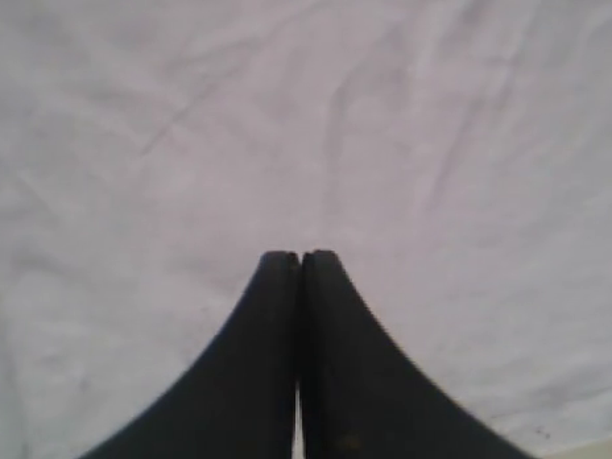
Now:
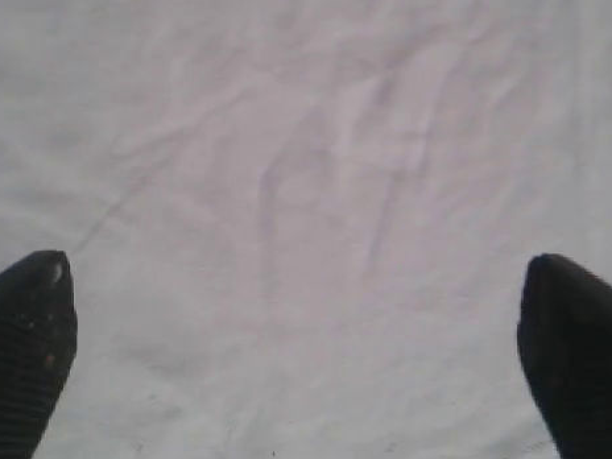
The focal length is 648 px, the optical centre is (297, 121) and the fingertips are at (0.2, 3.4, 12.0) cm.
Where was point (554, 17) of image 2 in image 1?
out of view
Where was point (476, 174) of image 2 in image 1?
[559, 108]
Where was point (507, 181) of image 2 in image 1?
[590, 117]
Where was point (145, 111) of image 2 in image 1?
[219, 15]
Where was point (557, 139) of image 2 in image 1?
out of view
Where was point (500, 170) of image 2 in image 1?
[584, 106]
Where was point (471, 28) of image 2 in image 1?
out of view
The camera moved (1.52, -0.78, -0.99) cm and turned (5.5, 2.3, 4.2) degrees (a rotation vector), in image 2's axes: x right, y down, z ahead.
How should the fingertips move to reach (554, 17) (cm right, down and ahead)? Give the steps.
Match in image 1: out of view, so can't triangulate
Depth by eye ≈ 22.4 cm
Right of the camera = (x − centre x) × depth ÷ focal length = (554 − 297) × 22.4 ÷ 648 = 8.9 cm
Down from the camera = (y − centre y) × depth ÷ focal length = (17 − 121) × 22.4 ÷ 648 = -3.6 cm
From the fingertips = (right, down, depth) − fingertips = (8.9, -3.6, 22.4) − (0.2, 3.4, 12.0) = (8.7, -7.0, 10.4) cm
Would closing now pinch that exact spot? no
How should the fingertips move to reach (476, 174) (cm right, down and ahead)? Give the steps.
Match in image 1: (559, 108)
Lens distortion: small
Without the rotation = (559, 108) rotated by (-5.5, -2.3, -4.2) degrees = (530, 152)
Parallax in x = 530 − 476 = 54 px
Pixels from centre = 530 − 297 = 233 px
Depth = (focal length × move right − pixels from centre × move ahead) ÷ parallax = (648 × 1.52 − 233 × (-0.99)) ÷ 54 = (984.96 − (-230.67)) ÷ 54 = 1215.63 ÷ 54 = 22.5 cm
Right of the camera = (x − centre x) × depth ÷ focal length = (476 − 297) × 22.5 ÷ 648 = 6.2 cm
Down from the camera = (y − centre y) × depth ÷ focal length = (174 − 121) × 22.5 ÷ 648 = 1.8 cm
From the fingertips = (right, down, depth) − fingertips = (6.2, 1.8, 22.5) − (0.2, 3.4, 12.0) = (6.0, -1.6, 10.5) cm
Would closing now pinch that exact spot? no
